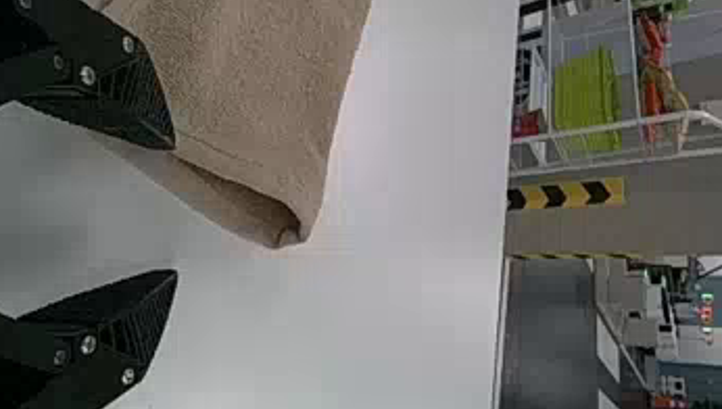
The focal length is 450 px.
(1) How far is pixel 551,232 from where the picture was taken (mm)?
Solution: 2626 mm.
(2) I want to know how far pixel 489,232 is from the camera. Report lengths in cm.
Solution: 61.4 cm.
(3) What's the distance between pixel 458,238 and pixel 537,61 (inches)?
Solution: 81.9 in.
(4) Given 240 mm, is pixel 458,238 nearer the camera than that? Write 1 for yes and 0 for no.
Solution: 0
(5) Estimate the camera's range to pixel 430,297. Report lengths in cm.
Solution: 47.1 cm.
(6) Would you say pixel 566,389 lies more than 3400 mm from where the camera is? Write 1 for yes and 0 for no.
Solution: 1
